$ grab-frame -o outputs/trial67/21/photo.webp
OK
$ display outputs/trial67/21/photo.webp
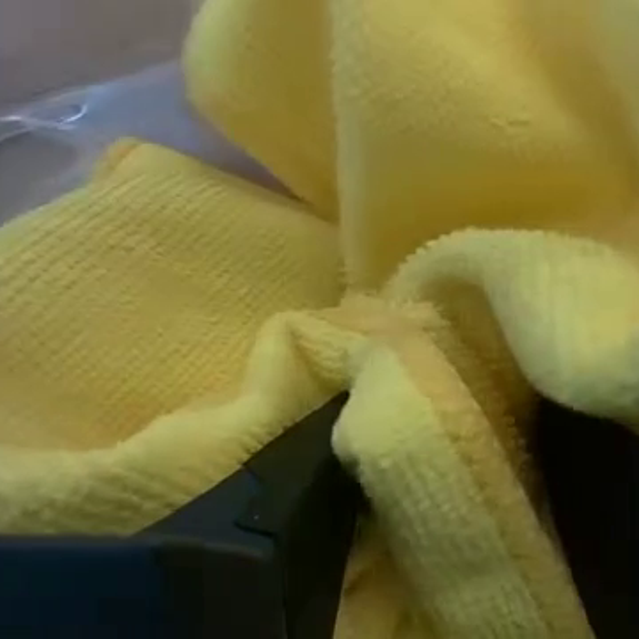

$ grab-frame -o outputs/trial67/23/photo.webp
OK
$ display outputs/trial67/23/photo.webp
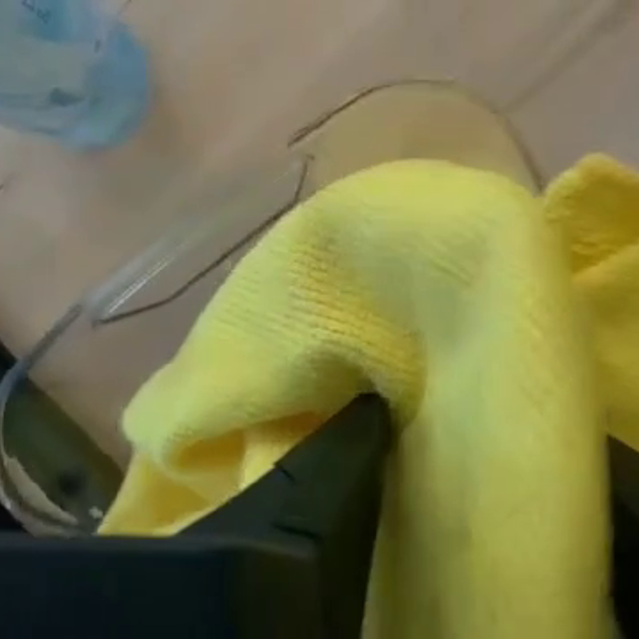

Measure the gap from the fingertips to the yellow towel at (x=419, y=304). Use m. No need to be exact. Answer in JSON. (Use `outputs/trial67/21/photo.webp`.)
{"answer_m": 0.03}
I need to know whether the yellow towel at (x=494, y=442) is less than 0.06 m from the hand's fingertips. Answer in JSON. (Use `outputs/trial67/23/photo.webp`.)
{"answer": true}
